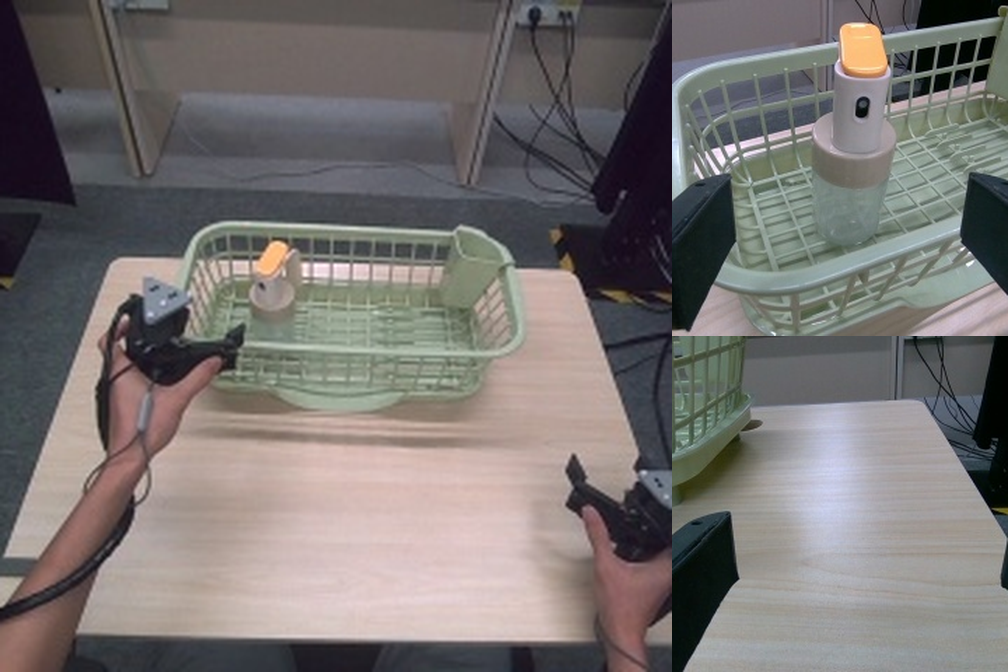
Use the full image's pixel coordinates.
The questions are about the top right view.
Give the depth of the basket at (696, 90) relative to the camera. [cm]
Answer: 25.0 cm.
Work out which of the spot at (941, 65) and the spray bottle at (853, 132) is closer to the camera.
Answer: The spray bottle at (853, 132).
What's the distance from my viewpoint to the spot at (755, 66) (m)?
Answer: 0.275 m.
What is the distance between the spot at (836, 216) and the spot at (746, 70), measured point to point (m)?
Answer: 0.155 m.
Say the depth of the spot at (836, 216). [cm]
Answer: 23.7 cm.
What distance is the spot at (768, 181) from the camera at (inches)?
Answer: 12.6 in.
